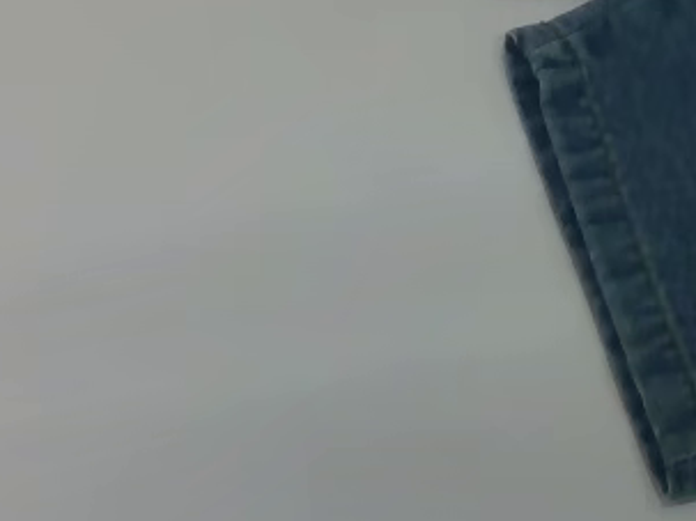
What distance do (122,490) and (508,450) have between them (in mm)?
108

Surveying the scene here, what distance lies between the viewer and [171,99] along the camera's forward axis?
18.81 inches

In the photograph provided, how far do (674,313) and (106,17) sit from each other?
224mm

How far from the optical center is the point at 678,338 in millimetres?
404

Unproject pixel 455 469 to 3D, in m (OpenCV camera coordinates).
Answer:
(0.030, 0.058, 0.388)

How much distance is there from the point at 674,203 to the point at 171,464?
6.75 inches

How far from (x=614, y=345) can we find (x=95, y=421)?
0.151 meters

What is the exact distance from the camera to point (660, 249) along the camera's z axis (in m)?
0.423

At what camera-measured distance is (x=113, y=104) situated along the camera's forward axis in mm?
480

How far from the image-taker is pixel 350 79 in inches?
18.69

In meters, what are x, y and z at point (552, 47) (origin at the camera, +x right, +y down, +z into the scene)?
(0.068, -0.071, 0.470)

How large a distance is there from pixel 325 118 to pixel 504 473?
0.466 ft

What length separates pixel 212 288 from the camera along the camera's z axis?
1.418 feet

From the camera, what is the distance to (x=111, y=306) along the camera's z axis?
1.420 feet

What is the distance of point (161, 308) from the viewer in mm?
430

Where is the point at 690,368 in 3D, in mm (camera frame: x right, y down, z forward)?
(98, 31, 398)

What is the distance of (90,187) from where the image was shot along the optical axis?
1.510 feet
